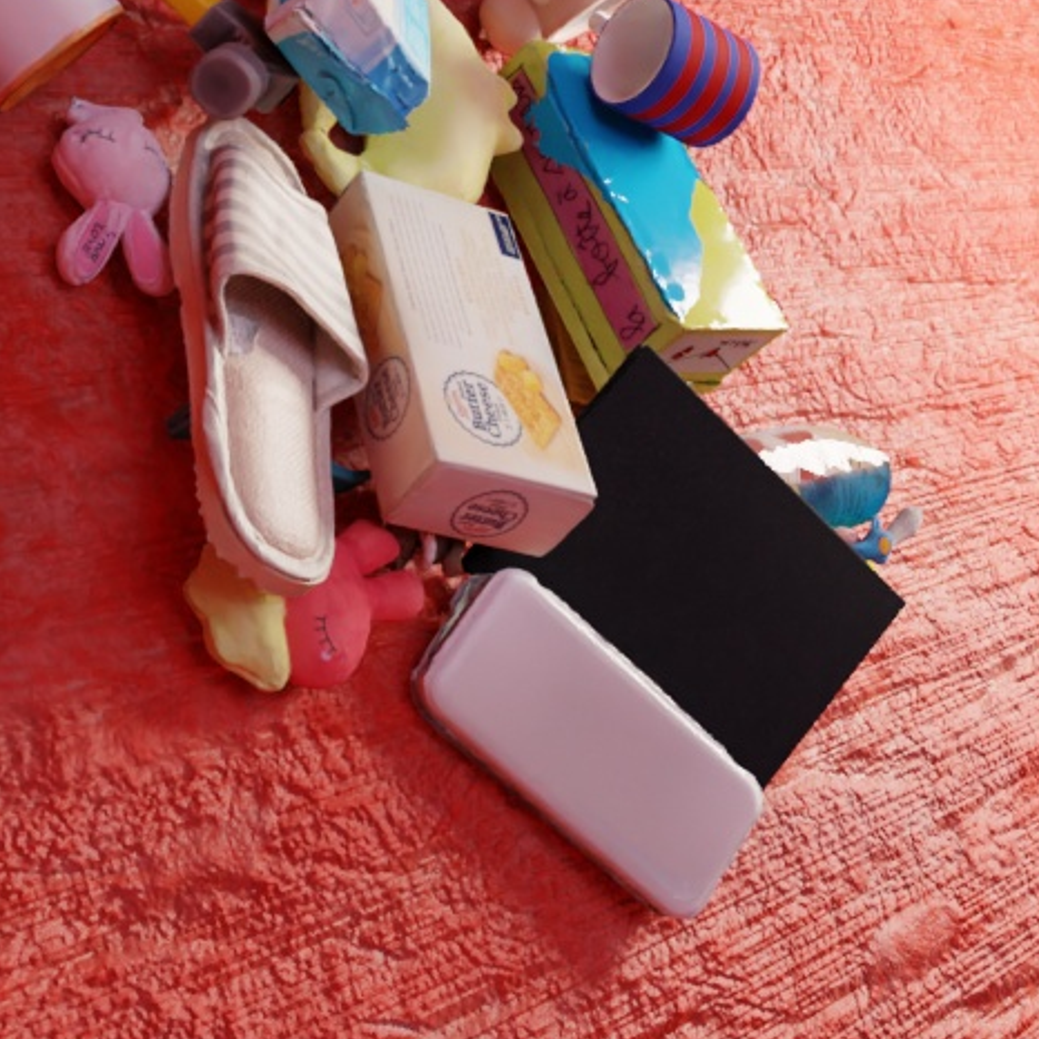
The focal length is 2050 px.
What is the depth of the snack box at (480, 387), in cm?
109.7
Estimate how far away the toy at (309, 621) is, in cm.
100.1
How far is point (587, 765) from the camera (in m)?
1.052
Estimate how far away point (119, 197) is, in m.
1.002
